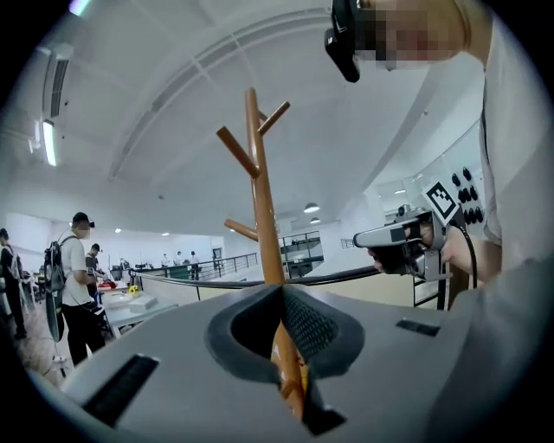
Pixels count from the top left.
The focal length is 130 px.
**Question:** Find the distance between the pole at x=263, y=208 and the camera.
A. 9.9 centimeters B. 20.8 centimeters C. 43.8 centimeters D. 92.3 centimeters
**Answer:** B

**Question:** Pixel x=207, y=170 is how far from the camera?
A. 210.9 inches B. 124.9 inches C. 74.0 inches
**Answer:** B

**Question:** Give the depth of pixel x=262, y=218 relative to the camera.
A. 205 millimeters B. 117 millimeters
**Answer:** A

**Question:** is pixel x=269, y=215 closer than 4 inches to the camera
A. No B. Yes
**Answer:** A

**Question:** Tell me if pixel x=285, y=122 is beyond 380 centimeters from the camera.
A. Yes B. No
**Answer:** B

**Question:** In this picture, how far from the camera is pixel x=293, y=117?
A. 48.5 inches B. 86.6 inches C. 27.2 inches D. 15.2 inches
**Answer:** B

